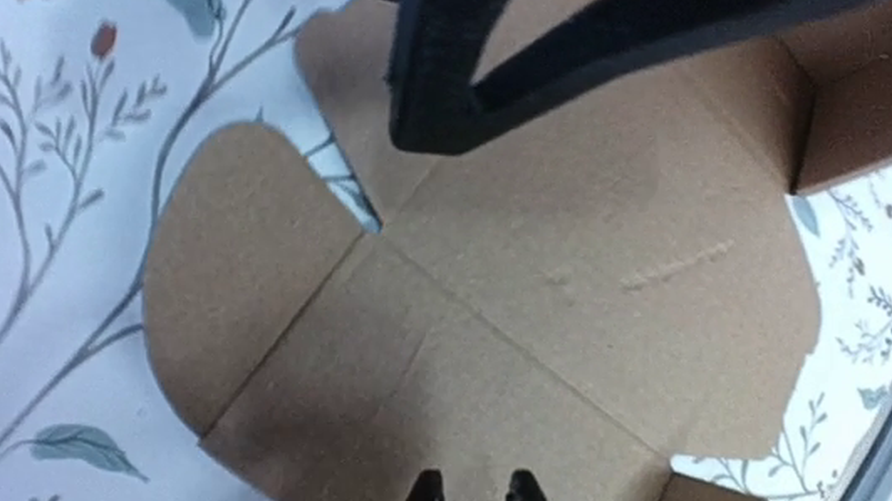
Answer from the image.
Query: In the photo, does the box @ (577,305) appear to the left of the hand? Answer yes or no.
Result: No
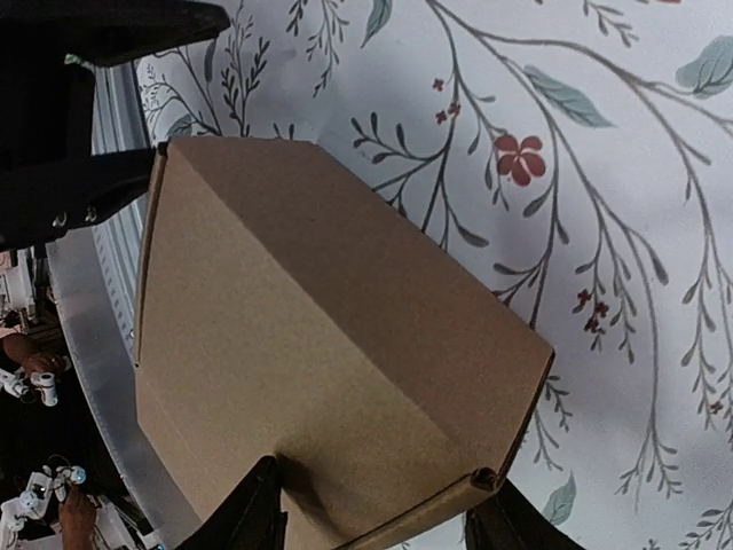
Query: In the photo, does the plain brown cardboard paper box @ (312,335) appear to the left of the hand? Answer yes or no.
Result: Yes
